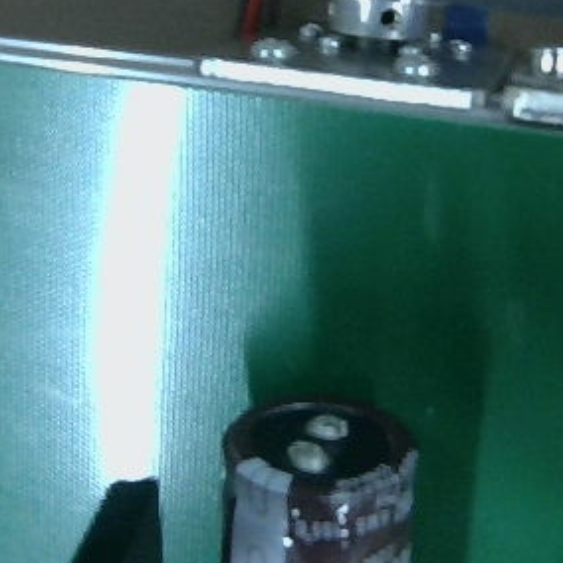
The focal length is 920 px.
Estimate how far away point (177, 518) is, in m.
0.174
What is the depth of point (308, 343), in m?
0.160
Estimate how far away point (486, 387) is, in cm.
15.4
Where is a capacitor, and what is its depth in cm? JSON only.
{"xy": [318, 512], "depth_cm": 13.4}
